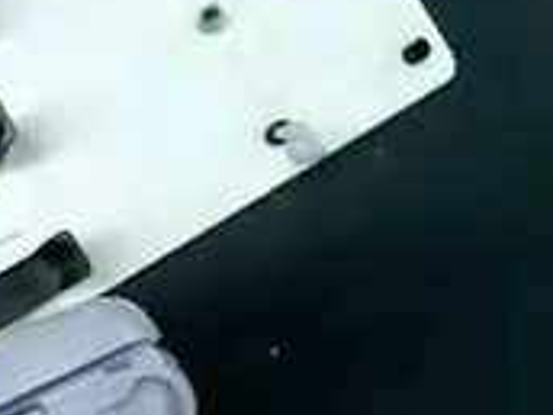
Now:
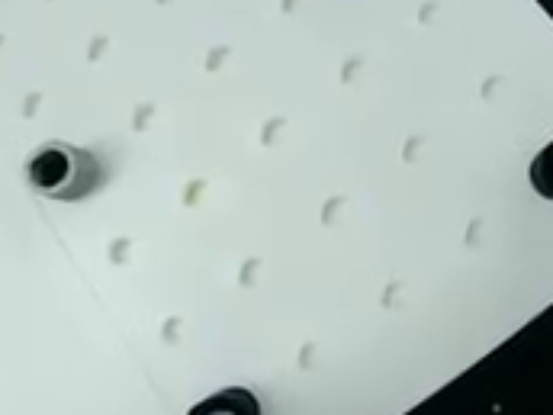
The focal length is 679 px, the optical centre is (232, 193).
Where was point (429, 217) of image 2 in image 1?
[363, 65]
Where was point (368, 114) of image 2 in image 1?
[342, 21]
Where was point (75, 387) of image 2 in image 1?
[202, 122]
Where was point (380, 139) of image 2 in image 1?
[346, 32]
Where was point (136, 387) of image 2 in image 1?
[234, 123]
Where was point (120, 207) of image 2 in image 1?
[232, 42]
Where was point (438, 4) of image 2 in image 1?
out of view
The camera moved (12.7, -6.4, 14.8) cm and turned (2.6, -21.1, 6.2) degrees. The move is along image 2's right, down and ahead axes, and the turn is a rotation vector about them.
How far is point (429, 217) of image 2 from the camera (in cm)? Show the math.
Same point in image 1: (363, 65)
Lens distortion: small
Corrected for the turn = (363, 65) rotated by (-2.6, 21.1, -6.2) degrees = (637, 50)
Disparity in x = 637 − 429 = 208 px
Pixels from centre = 637 − 232 = 405 px
Depth = (focal length × move right − pixels from centre × move ahead) ÷ disparity = (679 × 12.7 − 405 × 14.8) ÷ 208 = (8623.3 − 5994) ÷ 208 = 2629.3 ÷ 208 = 12.6 cm
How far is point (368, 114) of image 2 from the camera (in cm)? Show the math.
Same point in image 1: (342, 21)
Lens distortion: too large to triangulate
Estimated depth ≈ 13.1 cm
